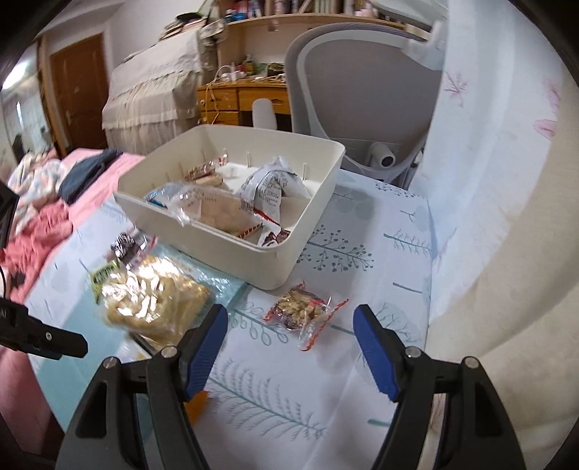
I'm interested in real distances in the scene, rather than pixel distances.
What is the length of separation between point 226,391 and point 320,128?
514 millimetres

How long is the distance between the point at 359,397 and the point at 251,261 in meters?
0.174

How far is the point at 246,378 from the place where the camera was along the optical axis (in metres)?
0.190

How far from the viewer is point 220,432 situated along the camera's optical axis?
0.493 ft

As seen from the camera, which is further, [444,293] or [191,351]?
[444,293]

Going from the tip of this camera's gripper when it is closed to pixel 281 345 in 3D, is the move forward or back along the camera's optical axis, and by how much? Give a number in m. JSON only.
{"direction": "forward", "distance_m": 0.084}

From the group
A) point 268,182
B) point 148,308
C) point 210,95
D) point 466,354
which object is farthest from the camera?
point 210,95

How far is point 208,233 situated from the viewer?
0.197m

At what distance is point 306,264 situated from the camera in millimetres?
279

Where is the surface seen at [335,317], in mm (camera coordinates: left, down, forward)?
(-49, 77, 234)

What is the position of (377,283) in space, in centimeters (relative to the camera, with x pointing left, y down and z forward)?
(-10.8, 4.4, 26.2)

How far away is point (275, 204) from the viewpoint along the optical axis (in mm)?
298

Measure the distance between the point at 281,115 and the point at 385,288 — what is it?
110.3cm

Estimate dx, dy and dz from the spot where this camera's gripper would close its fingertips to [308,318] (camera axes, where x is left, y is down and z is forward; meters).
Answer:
(-0.015, 0.028, 0.069)

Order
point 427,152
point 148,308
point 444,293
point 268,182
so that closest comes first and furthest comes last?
1. point 148,308
2. point 444,293
3. point 268,182
4. point 427,152

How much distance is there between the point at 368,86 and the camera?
36.6 cm

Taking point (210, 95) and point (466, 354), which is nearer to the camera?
point (466, 354)

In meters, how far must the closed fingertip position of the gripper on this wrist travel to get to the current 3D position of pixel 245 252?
0.085

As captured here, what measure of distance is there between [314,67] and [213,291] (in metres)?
0.424

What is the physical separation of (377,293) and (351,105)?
41.6 cm

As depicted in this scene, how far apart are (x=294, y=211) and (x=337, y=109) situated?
0.292 metres

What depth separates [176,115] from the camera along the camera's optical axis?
1144 millimetres

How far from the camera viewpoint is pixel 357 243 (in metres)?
0.304

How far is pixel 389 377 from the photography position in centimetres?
6.6

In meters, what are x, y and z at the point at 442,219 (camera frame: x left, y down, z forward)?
(-0.256, -0.049, 0.310)

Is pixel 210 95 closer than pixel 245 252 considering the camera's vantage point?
No

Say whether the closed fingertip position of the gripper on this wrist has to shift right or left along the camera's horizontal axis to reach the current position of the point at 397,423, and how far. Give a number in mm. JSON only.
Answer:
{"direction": "right", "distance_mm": 29}
